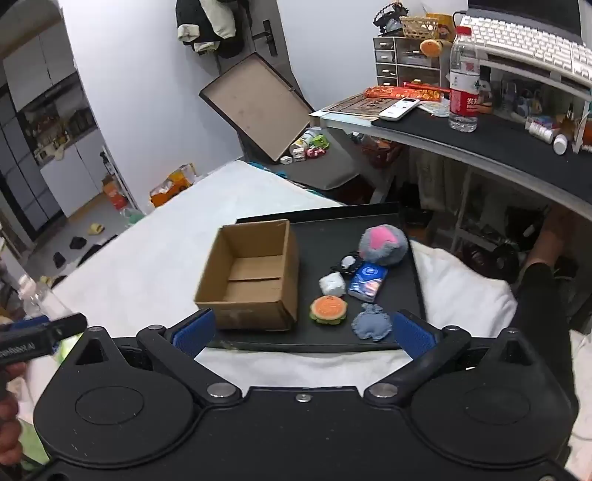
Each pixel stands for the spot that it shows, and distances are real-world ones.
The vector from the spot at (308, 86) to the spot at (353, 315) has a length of 1.062 meters.
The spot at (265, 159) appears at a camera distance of 0.978 meters.
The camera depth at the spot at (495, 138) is 0.401 meters.
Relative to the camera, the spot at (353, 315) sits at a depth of 0.455 meters.
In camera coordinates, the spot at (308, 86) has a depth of 1.104 meters.
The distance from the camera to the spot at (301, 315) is 0.473 meters.
